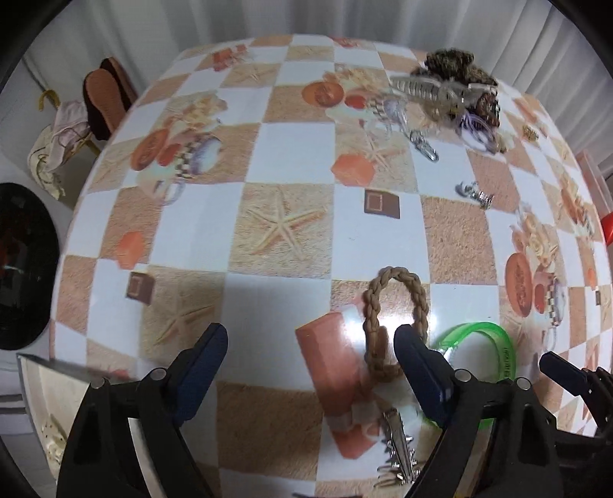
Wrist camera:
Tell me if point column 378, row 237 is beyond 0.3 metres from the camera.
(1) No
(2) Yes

(1)

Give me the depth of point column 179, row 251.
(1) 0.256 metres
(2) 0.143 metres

(2)

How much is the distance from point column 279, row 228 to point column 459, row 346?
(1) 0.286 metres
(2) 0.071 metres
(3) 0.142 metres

(3)

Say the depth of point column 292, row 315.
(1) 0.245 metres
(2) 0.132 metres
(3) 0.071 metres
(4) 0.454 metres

(2)

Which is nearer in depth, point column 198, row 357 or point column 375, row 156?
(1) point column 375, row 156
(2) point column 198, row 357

(2)

